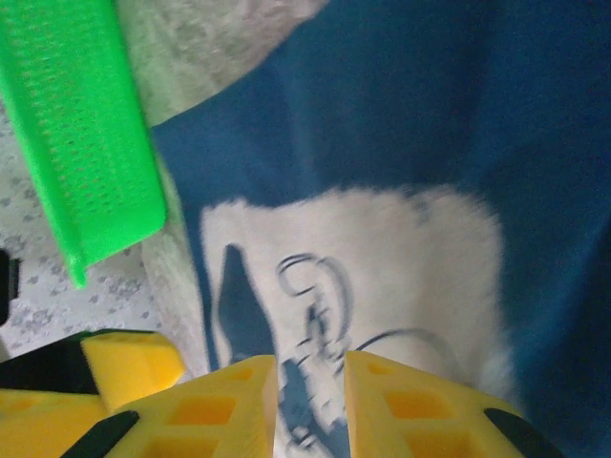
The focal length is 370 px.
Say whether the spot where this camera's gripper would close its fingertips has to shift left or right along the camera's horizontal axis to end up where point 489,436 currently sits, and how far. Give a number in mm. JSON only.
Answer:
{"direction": "right", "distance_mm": 27}

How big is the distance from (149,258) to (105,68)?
0.274 metres

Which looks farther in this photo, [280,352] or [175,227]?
[175,227]

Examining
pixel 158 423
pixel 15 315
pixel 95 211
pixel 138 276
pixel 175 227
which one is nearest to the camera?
pixel 158 423

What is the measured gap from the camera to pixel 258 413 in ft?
0.212

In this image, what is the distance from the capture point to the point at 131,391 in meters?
0.203

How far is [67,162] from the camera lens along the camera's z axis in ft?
0.976

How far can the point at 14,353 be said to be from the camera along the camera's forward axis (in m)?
0.530

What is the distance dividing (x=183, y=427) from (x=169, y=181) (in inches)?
12.53

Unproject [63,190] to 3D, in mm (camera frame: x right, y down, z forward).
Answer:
(-195, -31, 296)

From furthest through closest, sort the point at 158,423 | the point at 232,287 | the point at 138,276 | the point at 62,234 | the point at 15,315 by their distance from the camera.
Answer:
the point at 138,276 > the point at 15,315 > the point at 62,234 > the point at 232,287 > the point at 158,423

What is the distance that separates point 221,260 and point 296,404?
8.0 centimetres

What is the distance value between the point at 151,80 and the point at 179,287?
0.226 meters

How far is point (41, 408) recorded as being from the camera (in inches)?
5.27

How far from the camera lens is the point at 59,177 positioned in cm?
29.3

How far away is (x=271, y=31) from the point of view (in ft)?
0.549

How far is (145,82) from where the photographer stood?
1.064 feet

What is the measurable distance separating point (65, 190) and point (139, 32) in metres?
0.142

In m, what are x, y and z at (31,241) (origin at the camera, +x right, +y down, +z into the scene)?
(-0.391, 0.018, 0.525)

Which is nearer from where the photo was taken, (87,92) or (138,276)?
(87,92)

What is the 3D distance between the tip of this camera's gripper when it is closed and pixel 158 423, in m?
0.041

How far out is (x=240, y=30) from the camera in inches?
7.34

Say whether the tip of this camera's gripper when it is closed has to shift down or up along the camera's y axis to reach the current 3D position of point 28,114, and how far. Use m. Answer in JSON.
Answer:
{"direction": "up", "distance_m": 0.121}

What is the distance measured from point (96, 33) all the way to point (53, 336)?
0.454 meters

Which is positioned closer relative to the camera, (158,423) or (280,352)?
(158,423)

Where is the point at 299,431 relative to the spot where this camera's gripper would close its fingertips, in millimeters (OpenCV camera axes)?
(-4, 54, 71)

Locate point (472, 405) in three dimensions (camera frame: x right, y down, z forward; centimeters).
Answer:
(2.9, 3.1, 6.5)
